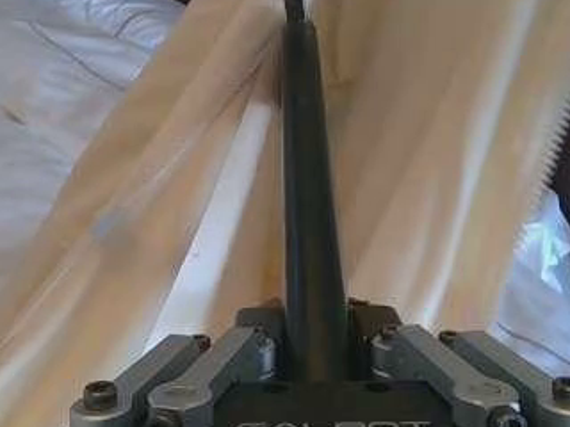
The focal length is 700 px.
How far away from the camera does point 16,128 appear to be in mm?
881

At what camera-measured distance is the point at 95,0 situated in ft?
5.473

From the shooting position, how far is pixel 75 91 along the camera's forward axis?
97.5cm

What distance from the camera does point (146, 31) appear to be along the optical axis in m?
1.614

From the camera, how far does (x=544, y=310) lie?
3.149ft

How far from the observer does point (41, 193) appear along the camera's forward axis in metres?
0.767

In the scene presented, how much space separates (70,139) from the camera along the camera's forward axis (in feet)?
2.923

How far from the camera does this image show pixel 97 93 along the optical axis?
3.249ft

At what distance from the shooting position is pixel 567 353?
0.846 m
